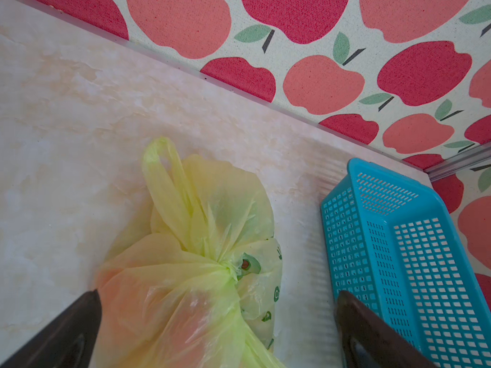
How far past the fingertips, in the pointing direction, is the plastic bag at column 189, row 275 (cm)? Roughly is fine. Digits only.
8

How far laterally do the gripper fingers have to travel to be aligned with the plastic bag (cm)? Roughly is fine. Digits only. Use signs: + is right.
-2

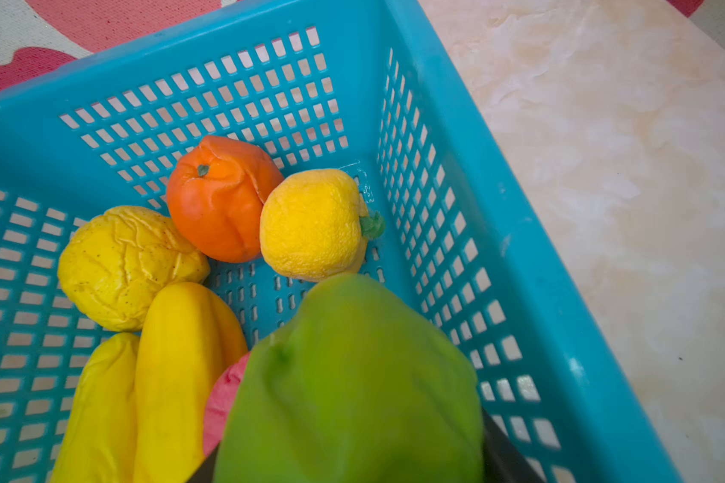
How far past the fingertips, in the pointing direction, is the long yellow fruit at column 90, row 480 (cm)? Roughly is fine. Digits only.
1

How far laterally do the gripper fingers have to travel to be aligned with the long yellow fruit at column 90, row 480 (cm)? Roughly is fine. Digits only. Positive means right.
-12

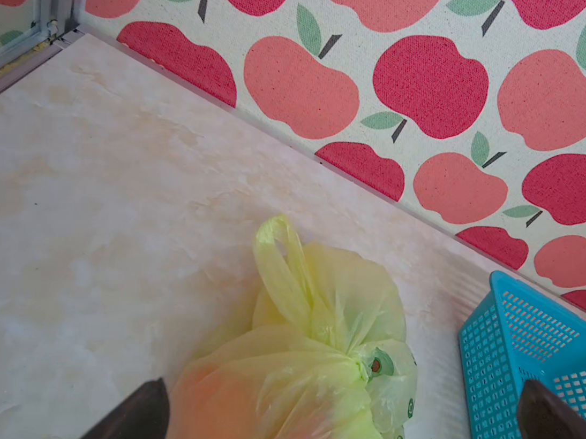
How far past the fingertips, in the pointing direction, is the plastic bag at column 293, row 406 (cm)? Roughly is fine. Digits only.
9

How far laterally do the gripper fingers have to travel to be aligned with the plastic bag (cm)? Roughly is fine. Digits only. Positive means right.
-3

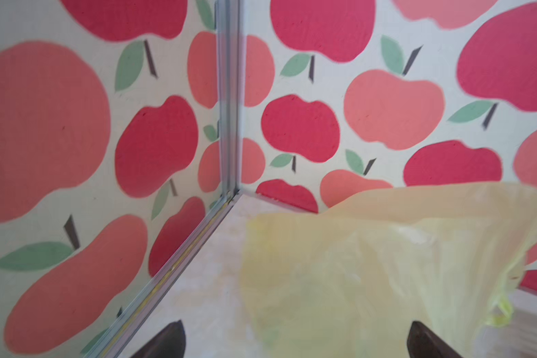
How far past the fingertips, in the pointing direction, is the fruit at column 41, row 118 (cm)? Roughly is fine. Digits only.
16

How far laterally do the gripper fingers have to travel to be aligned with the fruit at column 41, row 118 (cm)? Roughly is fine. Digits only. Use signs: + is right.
-23

